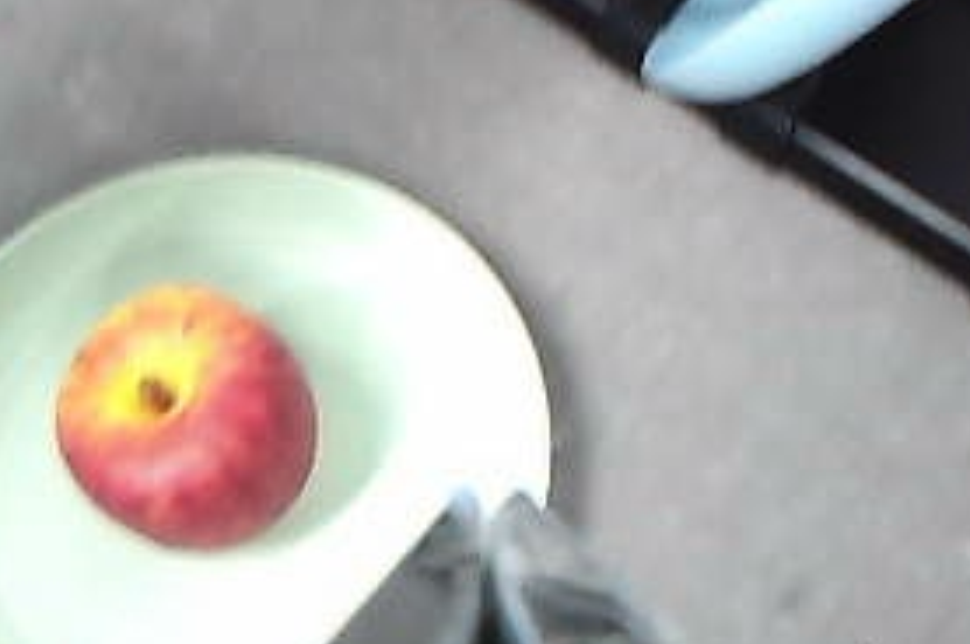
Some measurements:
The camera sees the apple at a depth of 42 cm.
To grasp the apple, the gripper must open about 7 cm.
